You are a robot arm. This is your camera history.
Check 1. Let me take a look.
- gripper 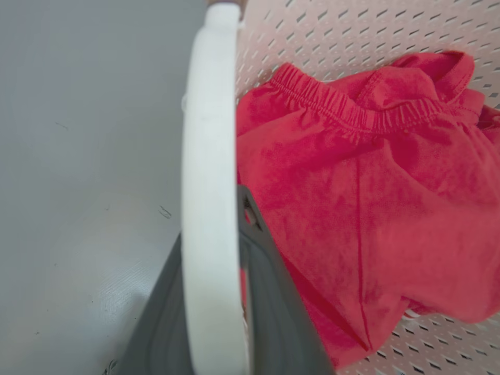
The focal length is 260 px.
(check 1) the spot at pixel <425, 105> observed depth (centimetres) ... 16.4
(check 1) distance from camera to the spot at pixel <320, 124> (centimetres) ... 16.3
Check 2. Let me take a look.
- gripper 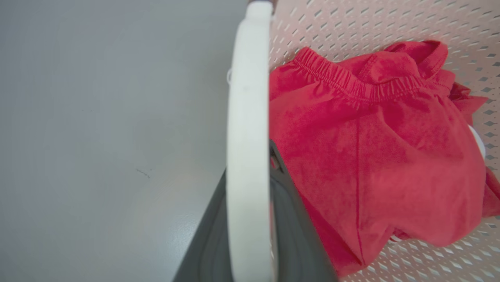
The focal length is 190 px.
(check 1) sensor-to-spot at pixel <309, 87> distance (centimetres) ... 16.4
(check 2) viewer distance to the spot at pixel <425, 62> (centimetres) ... 17.0
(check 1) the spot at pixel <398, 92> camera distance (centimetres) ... 17.0
